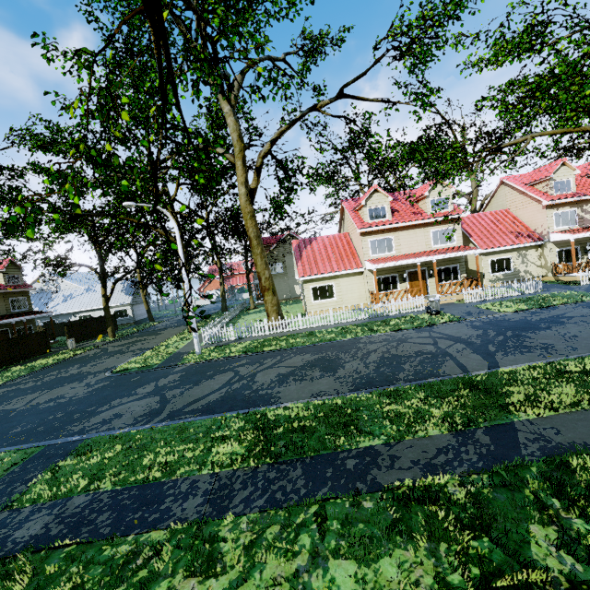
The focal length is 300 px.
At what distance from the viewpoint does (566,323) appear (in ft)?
42.3

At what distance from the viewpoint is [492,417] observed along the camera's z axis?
6566 mm

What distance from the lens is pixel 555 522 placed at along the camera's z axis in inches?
151

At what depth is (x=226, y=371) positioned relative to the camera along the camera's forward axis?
13414 millimetres

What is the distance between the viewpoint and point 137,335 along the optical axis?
3086cm

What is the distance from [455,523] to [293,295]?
1500 inches

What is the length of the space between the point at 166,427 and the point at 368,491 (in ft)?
20.6

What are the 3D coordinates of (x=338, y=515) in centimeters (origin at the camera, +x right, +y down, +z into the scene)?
(66, 335, 448)

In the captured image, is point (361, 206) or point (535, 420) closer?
point (535, 420)

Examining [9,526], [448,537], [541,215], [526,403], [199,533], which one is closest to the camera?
[448,537]

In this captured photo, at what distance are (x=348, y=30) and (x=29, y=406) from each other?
3841 centimetres

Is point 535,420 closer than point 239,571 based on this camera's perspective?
No

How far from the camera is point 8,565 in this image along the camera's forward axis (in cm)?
457

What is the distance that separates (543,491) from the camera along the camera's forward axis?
14.5 feet

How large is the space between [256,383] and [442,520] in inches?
313

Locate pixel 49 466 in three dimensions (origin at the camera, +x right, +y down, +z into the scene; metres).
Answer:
(-6.22, 4.33, 7.47)

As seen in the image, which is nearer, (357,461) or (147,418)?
(357,461)

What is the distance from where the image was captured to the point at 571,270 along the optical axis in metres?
22.5

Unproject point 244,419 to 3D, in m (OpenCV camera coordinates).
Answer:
(-1.39, 3.47, 8.19)

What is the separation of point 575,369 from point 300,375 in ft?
27.5

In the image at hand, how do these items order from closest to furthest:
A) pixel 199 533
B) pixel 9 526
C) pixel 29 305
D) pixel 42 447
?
1. pixel 199 533
2. pixel 9 526
3. pixel 42 447
4. pixel 29 305

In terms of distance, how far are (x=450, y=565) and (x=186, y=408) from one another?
329 inches

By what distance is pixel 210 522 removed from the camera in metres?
4.81
